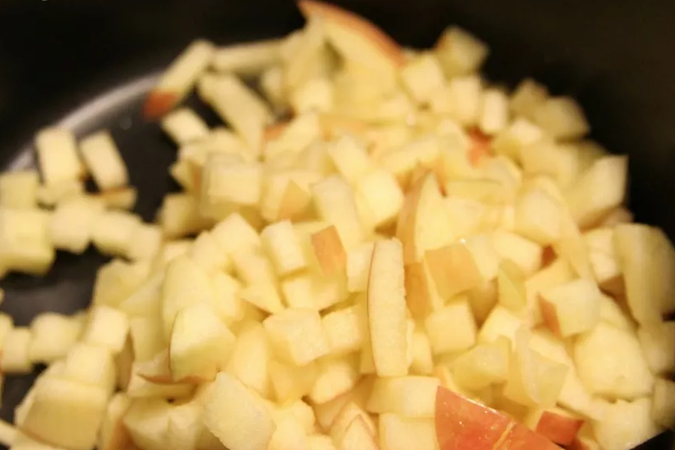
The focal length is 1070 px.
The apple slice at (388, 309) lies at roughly 31 cm from the camera.
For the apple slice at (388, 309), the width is 1 cm.
